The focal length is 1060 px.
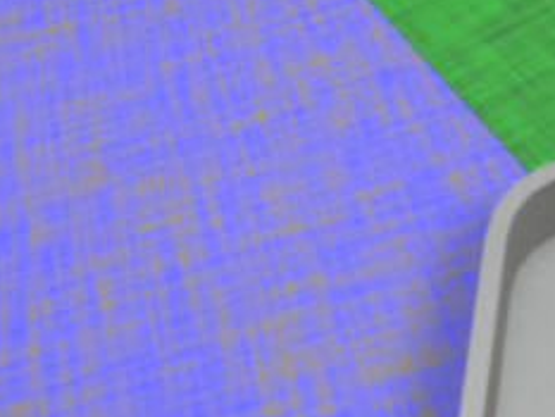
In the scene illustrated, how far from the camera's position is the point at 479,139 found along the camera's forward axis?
0.992 feet

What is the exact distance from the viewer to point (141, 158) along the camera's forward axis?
0.33 metres

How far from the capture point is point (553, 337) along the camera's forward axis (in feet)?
0.84

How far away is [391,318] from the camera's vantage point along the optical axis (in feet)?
0.90

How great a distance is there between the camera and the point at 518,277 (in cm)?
26.8
